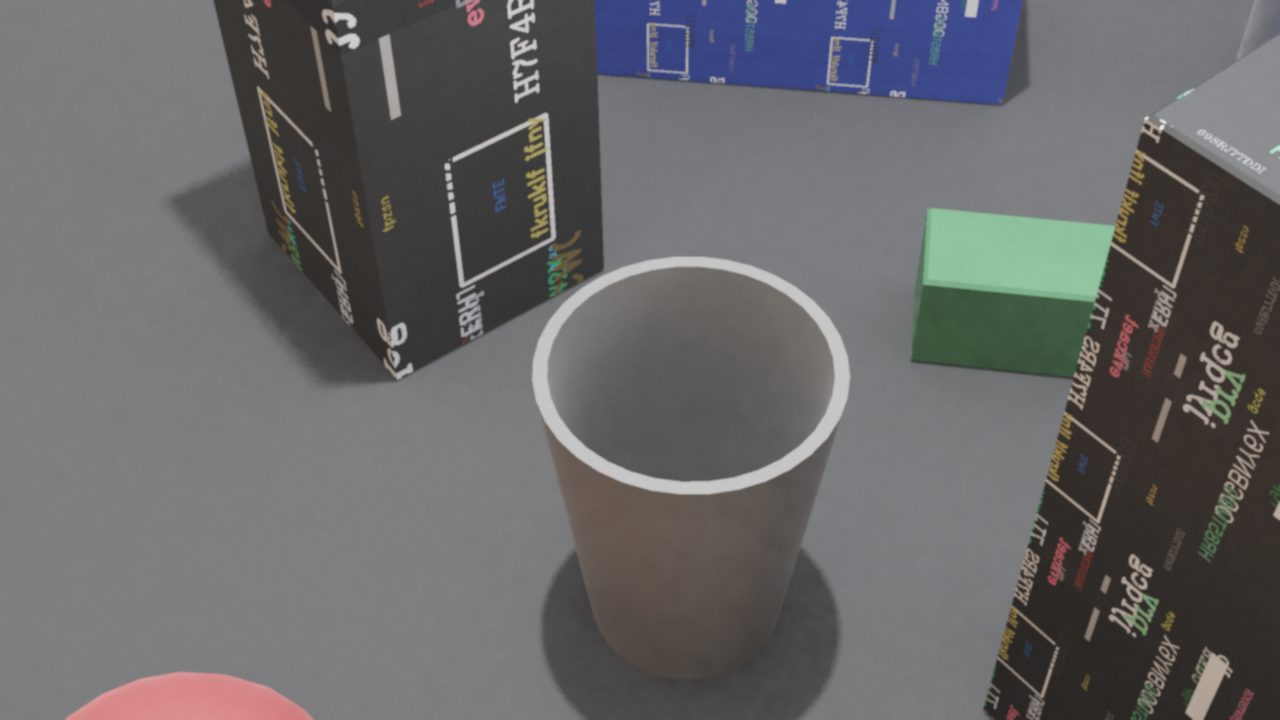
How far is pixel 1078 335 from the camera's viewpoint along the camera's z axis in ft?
1.472

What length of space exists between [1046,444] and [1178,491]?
148 mm

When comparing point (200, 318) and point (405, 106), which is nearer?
point (405, 106)

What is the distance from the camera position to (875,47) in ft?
1.730

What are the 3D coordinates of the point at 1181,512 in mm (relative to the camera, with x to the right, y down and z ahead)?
(96, 27, 302)

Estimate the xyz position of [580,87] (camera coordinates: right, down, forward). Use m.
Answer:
(-0.015, -0.070, 0.437)

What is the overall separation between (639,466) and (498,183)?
8.5cm

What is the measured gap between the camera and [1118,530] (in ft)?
1.046

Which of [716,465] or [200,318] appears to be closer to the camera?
[716,465]

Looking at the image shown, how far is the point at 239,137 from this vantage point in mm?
531

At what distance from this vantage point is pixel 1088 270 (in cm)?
44.5

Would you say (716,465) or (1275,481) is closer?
(1275,481)

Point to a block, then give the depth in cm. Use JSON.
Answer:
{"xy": [1006, 290], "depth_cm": 44.1}

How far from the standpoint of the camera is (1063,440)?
0.319 meters

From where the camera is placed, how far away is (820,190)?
20.18 inches

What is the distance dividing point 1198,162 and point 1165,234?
16 millimetres

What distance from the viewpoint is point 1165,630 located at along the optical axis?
32.2cm

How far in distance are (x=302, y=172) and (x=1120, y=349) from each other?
23.3 centimetres
